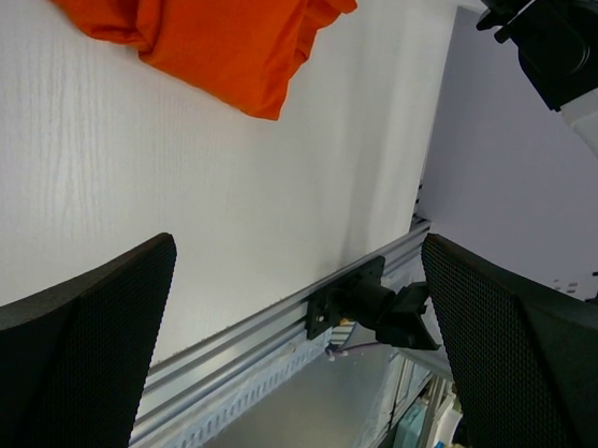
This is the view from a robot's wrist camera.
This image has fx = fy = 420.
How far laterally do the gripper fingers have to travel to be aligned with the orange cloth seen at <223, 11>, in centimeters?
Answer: 5 centimeters left
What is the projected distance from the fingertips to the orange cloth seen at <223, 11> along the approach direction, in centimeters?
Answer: 20 centimeters
